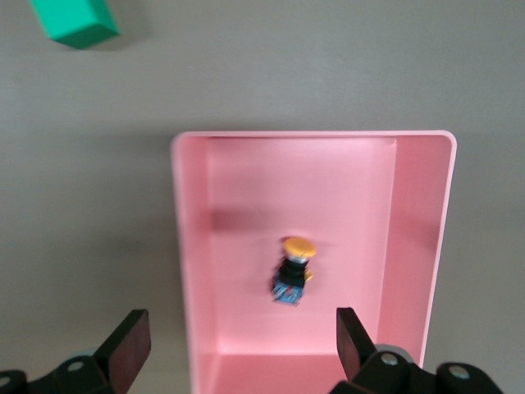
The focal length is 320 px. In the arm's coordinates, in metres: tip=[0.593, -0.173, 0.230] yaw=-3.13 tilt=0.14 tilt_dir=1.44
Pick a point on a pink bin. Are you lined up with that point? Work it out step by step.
Pink bin: pixel (365, 194)
Where the gripper would land: (257, 200)
Gap right in the picture ≈ 0.130 m
Gap up in the picture ≈ 0.006 m
Picture right, in the arm's axes = (cos(yaw), sin(yaw)) = (cos(-3.13), sin(-3.13)) = (-1.000, -0.012)
Picture up, in the arm's axes = (-sin(yaw), cos(yaw)) = (0.012, -1.000)
Move = gap right · picture right + gap up · picture up = 0.130 · (-1.000, -0.012) + 0.006 · (0.012, -1.000) = (-0.130, -0.008) m
New position = tip + move = (0.593, -0.173) + (-0.130, -0.008) = (0.463, -0.181) m
Distance to move = √((-0.130)² + (-0.008)²) = 0.130 m
Lined up (within 0.02 m)? 0.130 ≥ 0.02, so no
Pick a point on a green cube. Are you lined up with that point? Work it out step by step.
Green cube: pixel (77, 24)
Where the gripper would land: (257, 200)
Gap right in the picture ≈ -0.163 m
Gap up in the picture ≈ 0.185 m
Picture right, in the arm's axes = (cos(yaw), sin(yaw)) = (cos(-3.13), sin(-3.13)) = (-1.000, -0.012)
Picture up, in the arm's axes = (-sin(yaw), cos(yaw)) = (0.012, -1.000)
Move = gap right · picture right + gap up · picture up = -0.163 · (-1.000, -0.012) + 0.185 · (0.012, -1.000) = (0.165, -0.183) m
New position = tip + move = (0.593, -0.173) + (0.165, -0.183) = (0.758, -0.356) m
Distance to move = √(0.165² + (-0.183)²) = 0.246 m
Lined up (within 0.02 m)? 0.246 ≥ 0.02, so no
